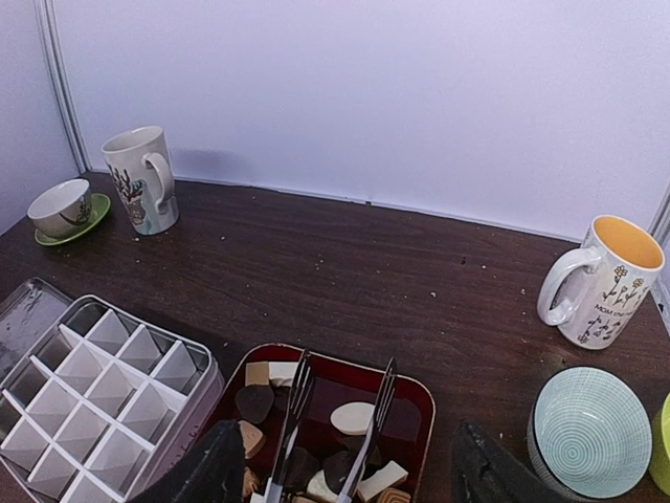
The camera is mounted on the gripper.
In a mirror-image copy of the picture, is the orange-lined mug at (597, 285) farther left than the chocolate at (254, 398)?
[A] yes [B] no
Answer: A
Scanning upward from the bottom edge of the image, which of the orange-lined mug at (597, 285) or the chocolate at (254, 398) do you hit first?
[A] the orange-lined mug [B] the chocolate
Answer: B
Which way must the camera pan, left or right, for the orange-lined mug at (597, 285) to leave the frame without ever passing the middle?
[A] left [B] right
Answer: A
